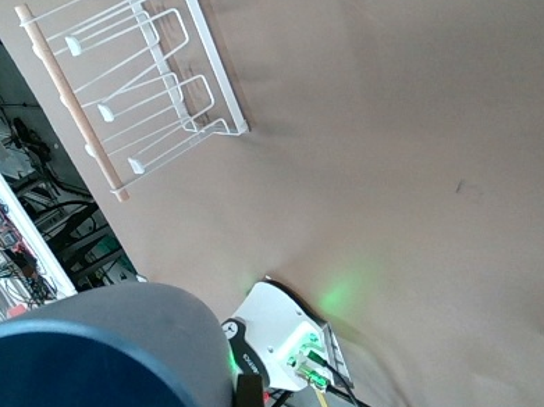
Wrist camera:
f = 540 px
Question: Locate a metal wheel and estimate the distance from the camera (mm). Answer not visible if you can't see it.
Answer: not visible

